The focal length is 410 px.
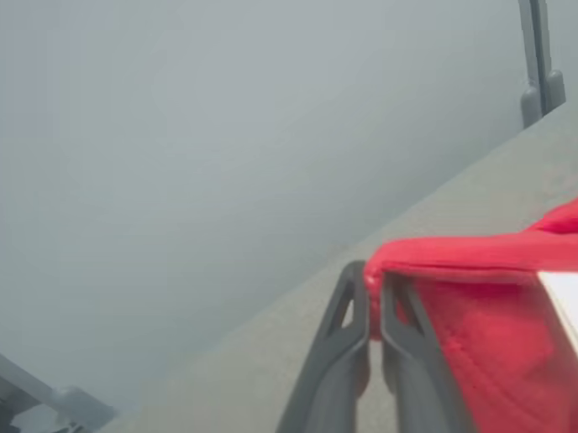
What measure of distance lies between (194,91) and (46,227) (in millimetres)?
237

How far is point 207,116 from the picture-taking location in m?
0.559

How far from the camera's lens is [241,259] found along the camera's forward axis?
25.79 inches

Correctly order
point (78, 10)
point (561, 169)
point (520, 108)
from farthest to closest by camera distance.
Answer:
1. point (520, 108)
2. point (78, 10)
3. point (561, 169)

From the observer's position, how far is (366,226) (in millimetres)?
701

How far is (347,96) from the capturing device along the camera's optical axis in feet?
1.980

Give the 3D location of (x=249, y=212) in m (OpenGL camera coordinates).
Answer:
(-0.056, 0.005, -0.630)

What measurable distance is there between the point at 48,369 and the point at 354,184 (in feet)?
1.641

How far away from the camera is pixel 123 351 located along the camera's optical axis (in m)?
0.659

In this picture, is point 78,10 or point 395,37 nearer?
point 78,10

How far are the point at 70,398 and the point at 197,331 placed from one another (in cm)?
19.1

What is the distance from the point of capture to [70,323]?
0.618m

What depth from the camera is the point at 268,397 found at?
12.97 inches

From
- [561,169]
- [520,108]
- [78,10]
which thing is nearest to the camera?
[561,169]

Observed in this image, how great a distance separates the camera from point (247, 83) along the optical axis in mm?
556

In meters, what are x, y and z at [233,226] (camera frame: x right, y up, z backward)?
(-0.078, -0.015, -0.631)

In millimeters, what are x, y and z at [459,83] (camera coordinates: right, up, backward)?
(279, 223, -650)

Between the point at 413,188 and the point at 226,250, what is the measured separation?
1.067 feet

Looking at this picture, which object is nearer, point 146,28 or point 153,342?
point 146,28

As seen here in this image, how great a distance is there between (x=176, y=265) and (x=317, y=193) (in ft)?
0.741

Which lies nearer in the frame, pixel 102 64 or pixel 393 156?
pixel 102 64

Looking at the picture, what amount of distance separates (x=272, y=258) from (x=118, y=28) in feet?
1.187

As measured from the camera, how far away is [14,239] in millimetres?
551
